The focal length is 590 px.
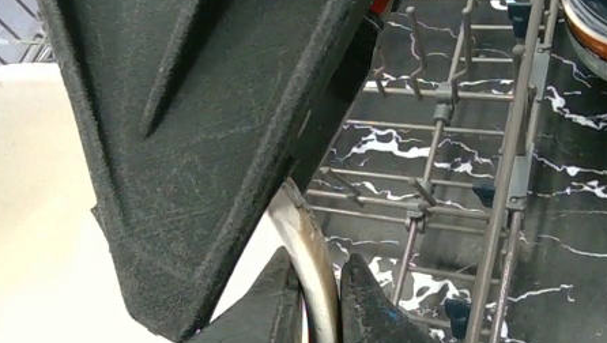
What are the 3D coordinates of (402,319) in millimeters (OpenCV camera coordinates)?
(17, 25, 97)

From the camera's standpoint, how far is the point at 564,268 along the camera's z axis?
34.6 cm

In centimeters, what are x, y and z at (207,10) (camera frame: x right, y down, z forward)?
(-1.5, -2.6, 9.7)

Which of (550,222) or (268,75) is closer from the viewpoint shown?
(268,75)

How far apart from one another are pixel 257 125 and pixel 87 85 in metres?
0.030

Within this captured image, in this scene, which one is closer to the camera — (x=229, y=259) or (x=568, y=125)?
(x=229, y=259)

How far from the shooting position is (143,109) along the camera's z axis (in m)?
0.101

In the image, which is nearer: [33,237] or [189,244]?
[189,244]

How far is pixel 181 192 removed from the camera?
10.0cm

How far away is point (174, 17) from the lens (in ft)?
0.332

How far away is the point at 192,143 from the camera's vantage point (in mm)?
100

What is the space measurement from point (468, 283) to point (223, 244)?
29.1 cm

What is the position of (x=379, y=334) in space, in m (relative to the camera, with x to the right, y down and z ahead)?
(0.012, 0.025, 0.089)

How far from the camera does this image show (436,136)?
14.72 inches

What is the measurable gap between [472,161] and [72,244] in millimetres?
309

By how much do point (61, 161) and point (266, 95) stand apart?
0.214 feet

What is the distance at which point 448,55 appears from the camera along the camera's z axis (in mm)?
459

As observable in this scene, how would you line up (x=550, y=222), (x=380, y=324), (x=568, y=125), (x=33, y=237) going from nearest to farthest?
(x=380, y=324) < (x=33, y=237) < (x=550, y=222) < (x=568, y=125)

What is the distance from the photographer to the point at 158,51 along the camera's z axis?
10.1cm

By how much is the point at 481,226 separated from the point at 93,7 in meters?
0.319

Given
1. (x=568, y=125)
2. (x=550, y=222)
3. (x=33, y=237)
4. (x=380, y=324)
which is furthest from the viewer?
(x=568, y=125)

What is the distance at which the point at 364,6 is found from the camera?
0.095 m

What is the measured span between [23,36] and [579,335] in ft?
1.804
